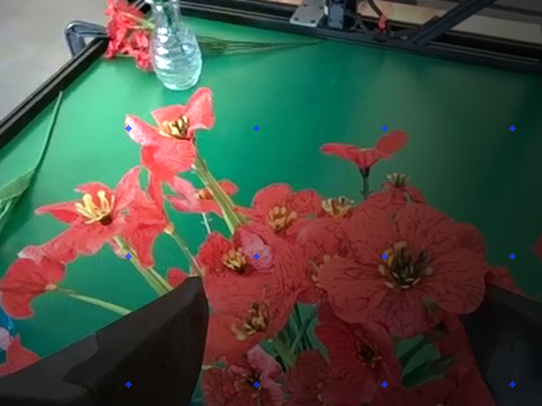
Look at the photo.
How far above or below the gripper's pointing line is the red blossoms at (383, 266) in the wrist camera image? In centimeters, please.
Shift 0.9cm up to line up.
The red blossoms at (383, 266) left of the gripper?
No
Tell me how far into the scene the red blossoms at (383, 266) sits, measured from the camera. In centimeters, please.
10.5cm or so.
